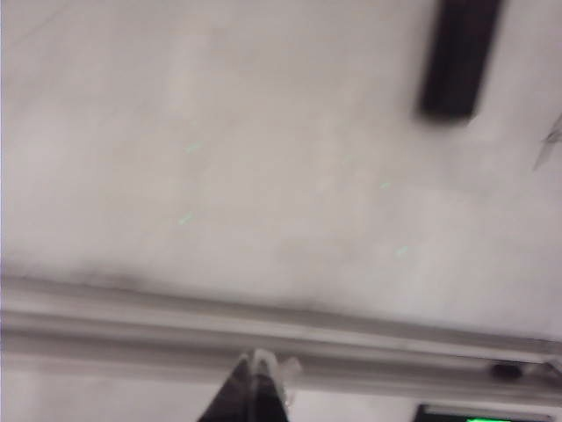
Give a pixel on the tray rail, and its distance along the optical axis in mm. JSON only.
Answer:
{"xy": [264, 330], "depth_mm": 445}

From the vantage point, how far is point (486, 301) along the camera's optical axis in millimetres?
480

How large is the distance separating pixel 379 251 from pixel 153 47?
29.6 cm

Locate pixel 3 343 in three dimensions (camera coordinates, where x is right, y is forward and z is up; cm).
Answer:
(-27.3, 38.3, -12.6)

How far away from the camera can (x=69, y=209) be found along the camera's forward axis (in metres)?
0.363

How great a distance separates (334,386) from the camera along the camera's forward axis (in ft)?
1.453

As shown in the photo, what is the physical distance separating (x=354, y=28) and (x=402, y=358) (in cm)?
35.7

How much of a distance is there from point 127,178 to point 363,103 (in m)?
0.228

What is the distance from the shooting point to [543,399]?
0.457 meters

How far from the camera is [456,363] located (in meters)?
0.473

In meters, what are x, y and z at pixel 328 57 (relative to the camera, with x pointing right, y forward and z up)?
(0.035, 0.351, 0.136)

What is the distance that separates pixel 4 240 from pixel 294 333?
304mm

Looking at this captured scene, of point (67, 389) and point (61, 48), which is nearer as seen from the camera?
point (61, 48)

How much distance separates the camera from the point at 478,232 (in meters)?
0.445

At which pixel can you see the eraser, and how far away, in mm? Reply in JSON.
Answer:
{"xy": [459, 56], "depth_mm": 374}

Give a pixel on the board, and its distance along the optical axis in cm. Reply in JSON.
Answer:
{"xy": [264, 158], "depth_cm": 37.3}

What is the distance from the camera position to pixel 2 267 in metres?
0.382

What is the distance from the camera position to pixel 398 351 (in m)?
0.467

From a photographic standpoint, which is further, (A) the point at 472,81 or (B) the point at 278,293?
(B) the point at 278,293

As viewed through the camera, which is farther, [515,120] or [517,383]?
[517,383]
